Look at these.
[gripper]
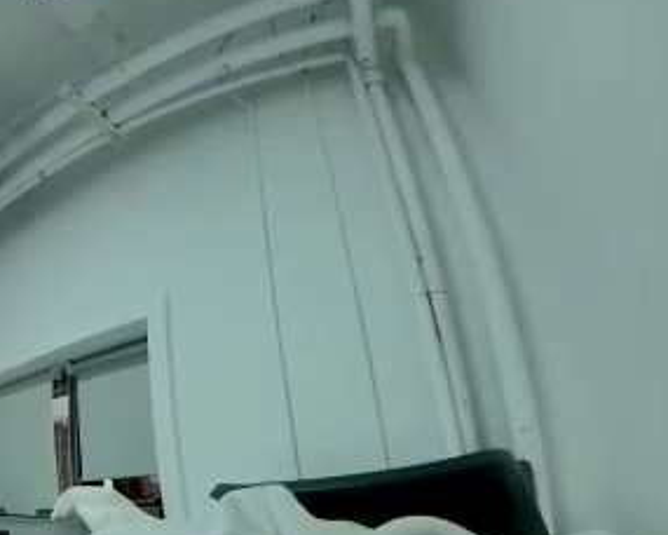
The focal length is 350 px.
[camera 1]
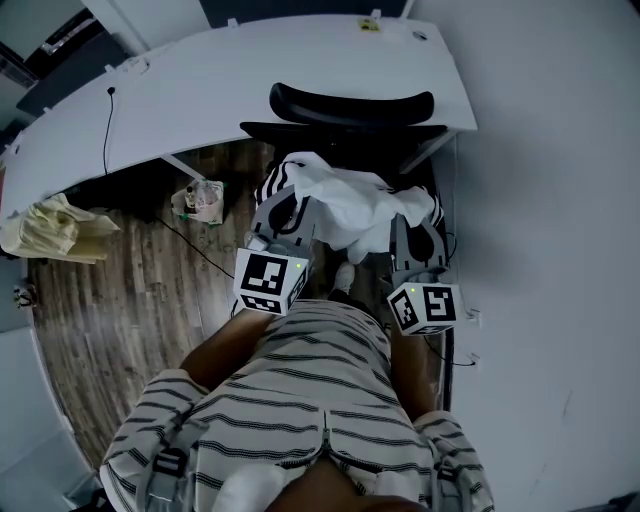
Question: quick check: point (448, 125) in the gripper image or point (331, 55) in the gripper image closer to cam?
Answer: point (448, 125) in the gripper image

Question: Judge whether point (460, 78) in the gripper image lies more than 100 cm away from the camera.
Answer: yes

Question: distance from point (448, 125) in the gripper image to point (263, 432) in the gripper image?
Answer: approximately 138 cm

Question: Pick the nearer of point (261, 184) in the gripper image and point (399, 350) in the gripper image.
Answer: point (399, 350) in the gripper image

